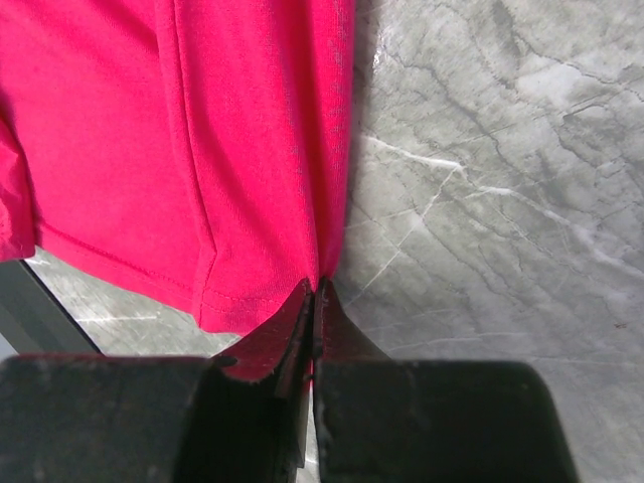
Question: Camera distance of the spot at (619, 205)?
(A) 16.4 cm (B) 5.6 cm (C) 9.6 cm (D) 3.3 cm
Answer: C

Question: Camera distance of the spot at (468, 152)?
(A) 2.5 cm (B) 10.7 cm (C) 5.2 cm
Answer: B

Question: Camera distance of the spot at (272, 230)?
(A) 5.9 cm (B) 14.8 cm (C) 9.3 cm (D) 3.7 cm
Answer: B

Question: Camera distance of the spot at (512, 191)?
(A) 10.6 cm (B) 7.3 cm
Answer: A

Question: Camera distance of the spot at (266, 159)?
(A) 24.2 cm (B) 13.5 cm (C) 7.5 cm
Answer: B

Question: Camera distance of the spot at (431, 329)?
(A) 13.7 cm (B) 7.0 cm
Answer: A

